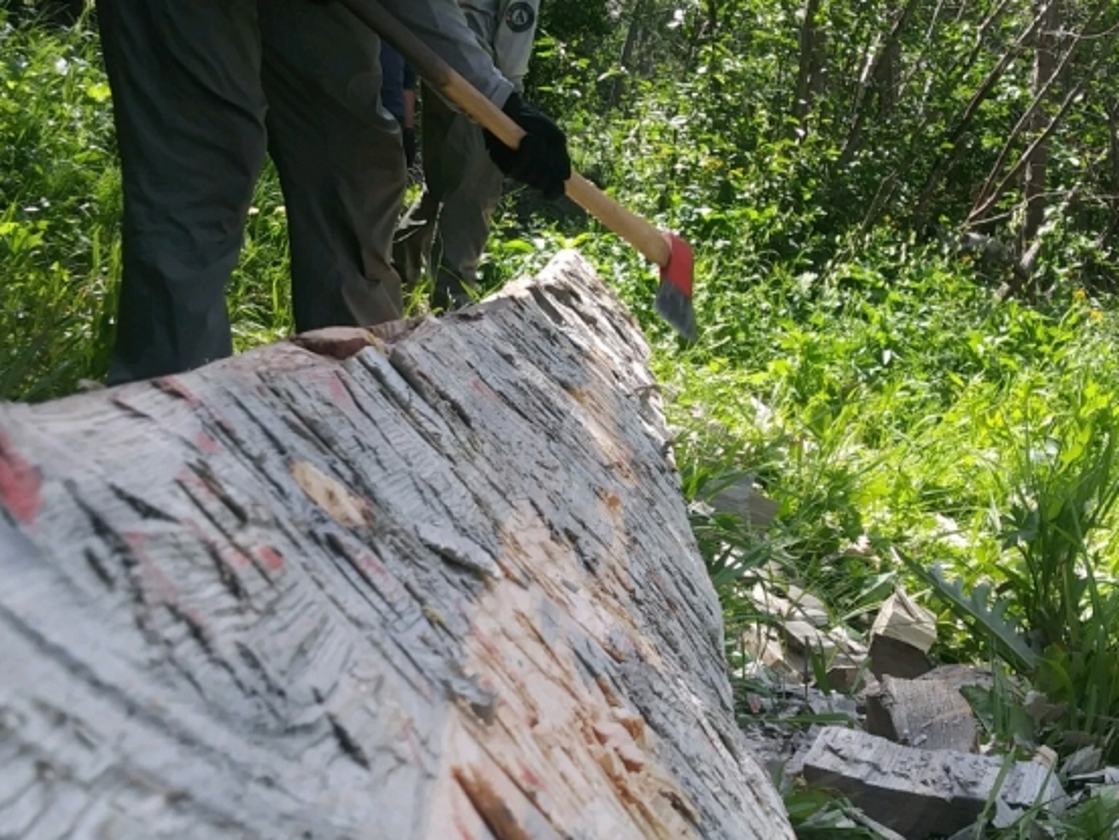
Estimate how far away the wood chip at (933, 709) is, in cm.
299.2
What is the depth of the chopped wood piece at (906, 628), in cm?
332.0
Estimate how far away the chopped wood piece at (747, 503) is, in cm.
401.2
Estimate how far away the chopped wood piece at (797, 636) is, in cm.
335.9
